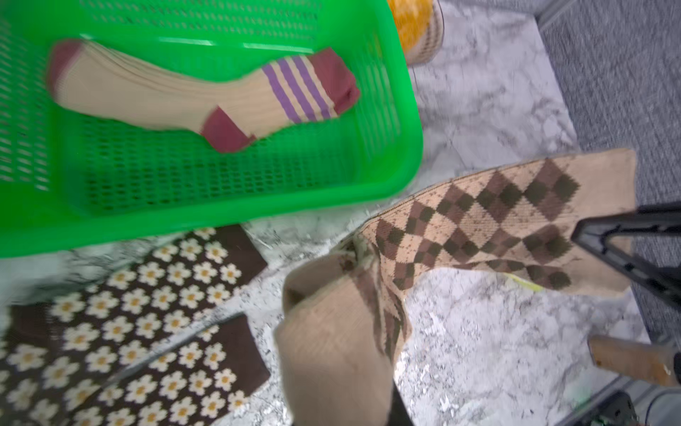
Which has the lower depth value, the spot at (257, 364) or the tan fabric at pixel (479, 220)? The tan fabric at pixel (479, 220).
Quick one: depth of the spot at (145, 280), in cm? 22.6 cm.
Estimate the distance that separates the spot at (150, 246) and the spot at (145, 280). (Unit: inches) 1.2 in.
